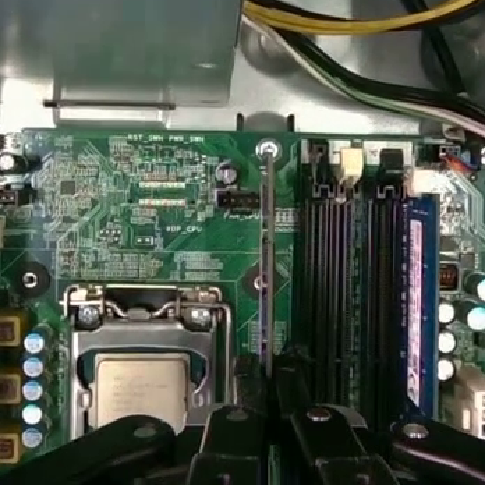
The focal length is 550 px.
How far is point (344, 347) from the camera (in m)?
0.178
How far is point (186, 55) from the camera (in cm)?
10.5
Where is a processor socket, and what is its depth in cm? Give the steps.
Position in the image: (137, 386)
Opposite edges: (71, 362), (232, 352)
Size in pixels = sqrt((232 - 71)^2 + (362 - 352)^2) = 161 px
Actual size ≈ 5.1 cm
Depth = focal length * actual size / size in pixels = 550 * 5.1 / 161 = 17.4 cm
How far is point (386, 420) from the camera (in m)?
0.175
